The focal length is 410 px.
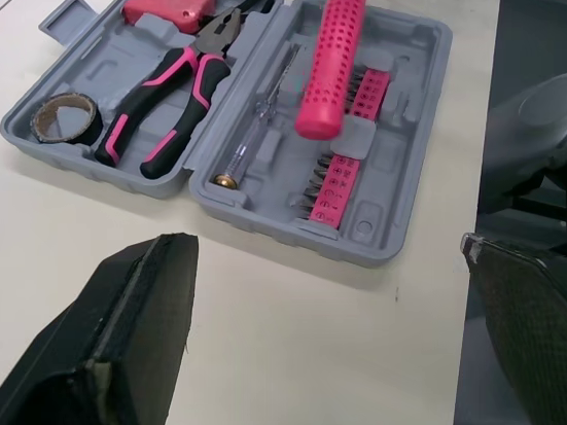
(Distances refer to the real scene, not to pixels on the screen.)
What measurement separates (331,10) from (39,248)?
0.659 feet

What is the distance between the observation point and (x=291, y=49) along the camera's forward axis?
28.1cm

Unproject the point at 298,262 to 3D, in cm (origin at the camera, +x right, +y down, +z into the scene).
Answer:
(0.8, 2.7, 21.8)

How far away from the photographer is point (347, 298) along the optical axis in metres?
0.21

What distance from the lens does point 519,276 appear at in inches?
3.05

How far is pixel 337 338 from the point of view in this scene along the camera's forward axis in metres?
0.20

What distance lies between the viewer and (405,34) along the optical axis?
0.29 meters

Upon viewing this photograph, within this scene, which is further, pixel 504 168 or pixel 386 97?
pixel 504 168

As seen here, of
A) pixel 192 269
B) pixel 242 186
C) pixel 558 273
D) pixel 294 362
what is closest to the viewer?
pixel 558 273

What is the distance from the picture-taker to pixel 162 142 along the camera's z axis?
234 millimetres

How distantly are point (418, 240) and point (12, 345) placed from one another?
213mm

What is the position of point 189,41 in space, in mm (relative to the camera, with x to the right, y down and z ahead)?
(-66, -121, 286)

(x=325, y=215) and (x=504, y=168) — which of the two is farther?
(x=504, y=168)

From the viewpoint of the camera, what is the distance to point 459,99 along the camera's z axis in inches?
10.82

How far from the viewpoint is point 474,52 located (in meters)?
0.30

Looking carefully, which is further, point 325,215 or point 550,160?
point 550,160

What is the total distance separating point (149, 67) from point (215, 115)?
0.225ft

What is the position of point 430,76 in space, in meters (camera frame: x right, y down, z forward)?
(0.095, -0.088, 0.260)

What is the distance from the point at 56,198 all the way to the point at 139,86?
0.09 m

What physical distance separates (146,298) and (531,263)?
0.07m

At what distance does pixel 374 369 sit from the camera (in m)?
0.19

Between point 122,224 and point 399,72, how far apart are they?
0.20 metres

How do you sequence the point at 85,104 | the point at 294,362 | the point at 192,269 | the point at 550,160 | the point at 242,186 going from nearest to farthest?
1. the point at 192,269
2. the point at 294,362
3. the point at 242,186
4. the point at 85,104
5. the point at 550,160
